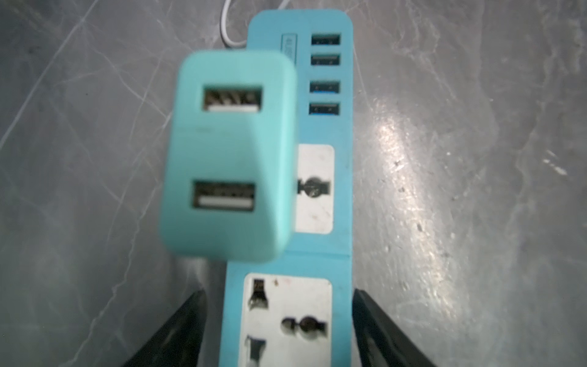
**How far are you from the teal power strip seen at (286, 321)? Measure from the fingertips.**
About 22 millimeters

